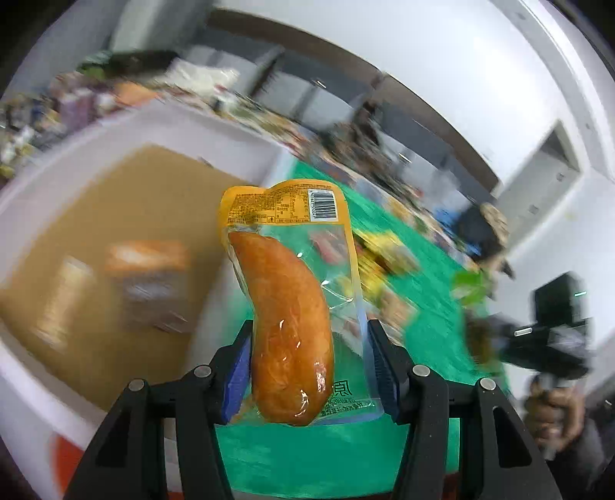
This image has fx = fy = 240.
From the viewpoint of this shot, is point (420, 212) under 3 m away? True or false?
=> true
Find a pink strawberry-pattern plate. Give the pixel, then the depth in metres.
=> not in the image
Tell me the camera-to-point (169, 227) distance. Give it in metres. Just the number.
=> 0.294
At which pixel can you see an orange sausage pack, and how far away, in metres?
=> (288, 308), 0.103 m
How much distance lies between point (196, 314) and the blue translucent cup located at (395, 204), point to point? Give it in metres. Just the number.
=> blue translucent cup not visible
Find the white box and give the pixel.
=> (246, 139)
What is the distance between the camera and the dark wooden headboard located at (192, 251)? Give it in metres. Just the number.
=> no dark wooden headboard in view
